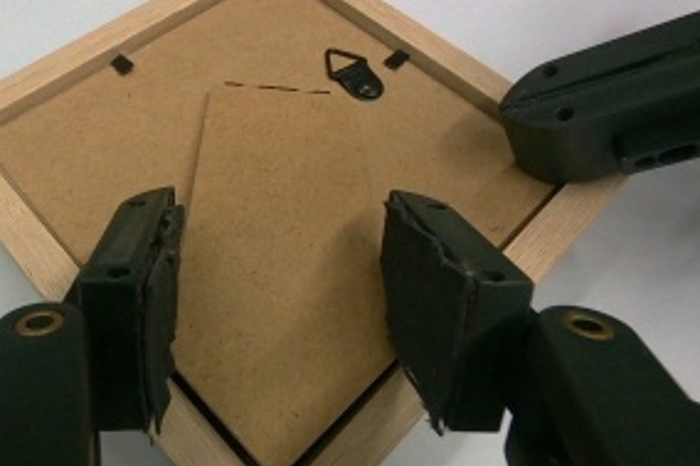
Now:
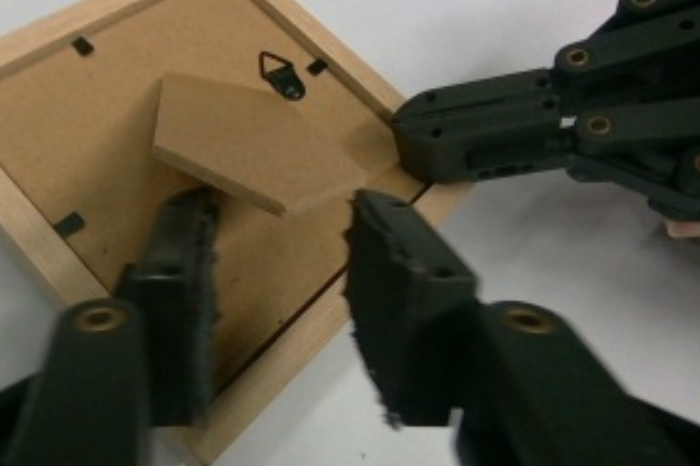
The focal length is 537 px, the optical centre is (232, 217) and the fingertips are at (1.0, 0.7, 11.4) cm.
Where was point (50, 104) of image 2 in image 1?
[85, 129]
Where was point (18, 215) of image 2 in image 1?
[40, 254]
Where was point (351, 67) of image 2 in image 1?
[439, 55]
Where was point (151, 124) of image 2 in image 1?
[196, 142]
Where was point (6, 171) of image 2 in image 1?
[31, 206]
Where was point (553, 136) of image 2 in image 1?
out of view
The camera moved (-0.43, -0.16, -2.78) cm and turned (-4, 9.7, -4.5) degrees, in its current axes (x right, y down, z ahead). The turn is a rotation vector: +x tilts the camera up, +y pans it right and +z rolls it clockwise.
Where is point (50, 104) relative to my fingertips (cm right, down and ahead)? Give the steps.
In image 1: (85, 129)
Lens distortion: small
With the camera's turn undone = (85, 129) rotated by (4, -9.7, 4.5) degrees = (-12, 67)
Parallax in x = -12 - 50 = -62 px
Pixels from centre = -12 - 232 = -244 px
Depth = (focal length · move right - pixels from centre · move ahead) / parallax = (537 · (-0.43) - (-244) · (-2.78)) / (-62) = (-230.91 - 678.32) / (-62) = -909.23 / (-62) = 14.7 cm
Right of the camera = (x - centre x) · depth / focal length = (50 - 232) · 14.7 / 537 = -5.0 cm
Down from the camera = (y - centre y) · depth / focal length = (104 - 217) · 14.7 / 537 = -3.1 cm
From the fingertips = (right, down, depth) - fingertips = (-5.0, -3.1, 14.7) - (1.0, 0.7, 11.4) = (-6.0, -3.8, 3.3) cm
Would closing now pinch that exact spot? no
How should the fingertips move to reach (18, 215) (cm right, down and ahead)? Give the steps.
In image 1: (40, 254)
Lens distortion: small
With the camera's turn undone = (40, 254) rotated by (4, -9.7, 4.5) degrees = (-71, 198)
Parallax in x = -71 - 18 = -89 px
Pixels from centre = -71 - 232 = -303 px
Depth = (focal length · move right - pixels from centre · move ahead) / parallax = (537 · (-0.43) - (-303) · (-2.78)) / (-89) = (-230.91 - 842.34) / (-89) = -1073.25 / (-89) = 12.1 cm
Right of the camera = (x - centre x) · depth / focal length = (18 - 232) · 12.1 / 537 = -4.8 cm
Down from the camera = (y - centre y) · depth / focal length = (215 - 217) · 12.1 / 537 = 0.0 cm
From the fingertips = (right, down, depth) - fingertips = (-4.8, 0.0, 12.1) - (1.0, 0.7, 11.4) = (-5.8, -0.7, 0.7) cm
Would closing now pinch that exact spot? no
